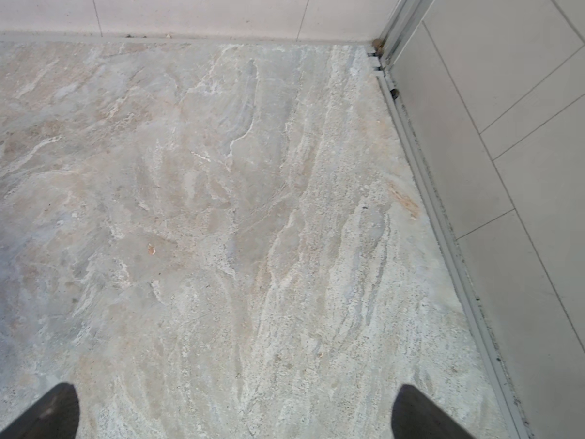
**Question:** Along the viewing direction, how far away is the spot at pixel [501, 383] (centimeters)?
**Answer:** 41.7 cm

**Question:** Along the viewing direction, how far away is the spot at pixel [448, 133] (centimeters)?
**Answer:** 48.8 cm

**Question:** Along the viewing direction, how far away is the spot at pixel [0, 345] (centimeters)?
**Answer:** 25.6 cm

